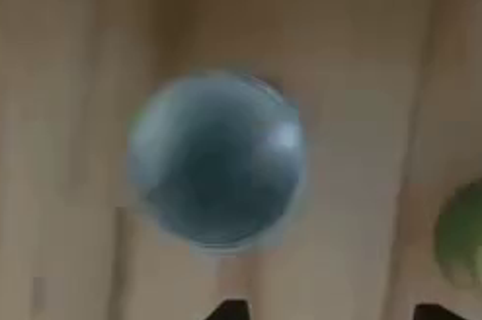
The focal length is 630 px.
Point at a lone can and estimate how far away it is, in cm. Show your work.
Pixel: (219, 157)
Opposite edges: (127, 160), (305, 160)
Apparent size = 305 - 127 = 178 px
True size ≈ 6.6 cm
Depth = focal length × true size / apparent size = 630 × 6.6 / 178 = 23.4 cm
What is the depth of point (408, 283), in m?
0.347
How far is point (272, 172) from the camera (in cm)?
23.8
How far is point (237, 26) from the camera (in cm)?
31.7
